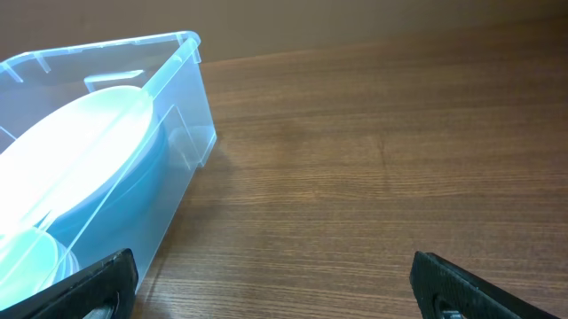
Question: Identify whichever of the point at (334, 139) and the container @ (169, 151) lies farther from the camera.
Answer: The point at (334, 139) is the farther one.

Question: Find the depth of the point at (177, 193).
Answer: Around 311 millimeters.

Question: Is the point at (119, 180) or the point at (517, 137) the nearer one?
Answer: It looks like the point at (119, 180) is nearer.

